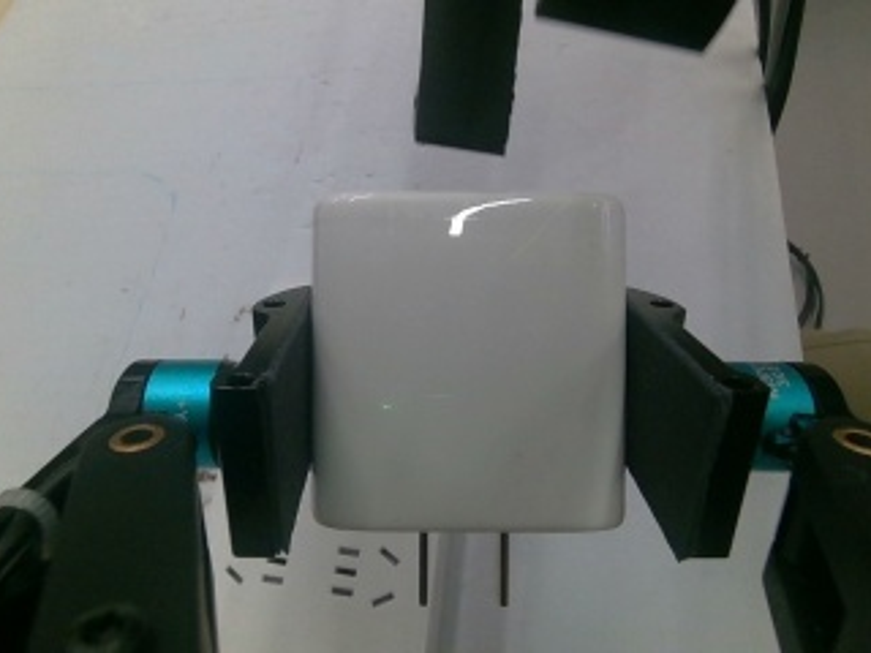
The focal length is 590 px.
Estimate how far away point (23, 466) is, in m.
0.268
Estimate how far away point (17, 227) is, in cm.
33.4
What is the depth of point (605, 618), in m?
0.206
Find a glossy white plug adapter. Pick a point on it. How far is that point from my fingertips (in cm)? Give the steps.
Where the fingertips would meet: at (458, 365), depth ≈ 11.4 cm
Glossy white plug adapter: at (469, 281), depth ≈ 7.8 cm
Ahead = object depth − fingertip depth = 7.8 − 11.4 = -3.6 cm
Right of the fingertips ≈ -0.2 cm
Down from the fingertips ≈ -1.3 cm
Total distance = √(ahead² + right² + down²) = √((-3.6)² + (-0.2)² + (-1.3)²) = 3.8 cm
